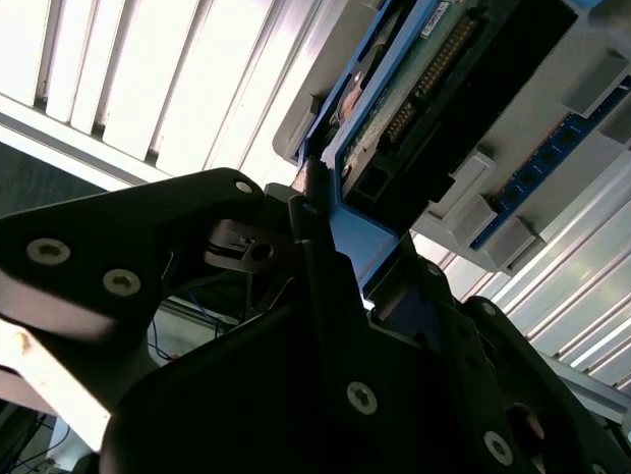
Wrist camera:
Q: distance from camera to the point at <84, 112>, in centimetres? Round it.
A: 28 cm
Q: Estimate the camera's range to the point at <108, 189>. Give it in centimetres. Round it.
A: 31 cm
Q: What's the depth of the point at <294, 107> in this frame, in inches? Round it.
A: 10 in
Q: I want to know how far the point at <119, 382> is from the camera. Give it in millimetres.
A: 63 mm
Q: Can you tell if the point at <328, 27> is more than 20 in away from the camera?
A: No
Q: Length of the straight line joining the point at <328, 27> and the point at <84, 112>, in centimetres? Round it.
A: 18 cm
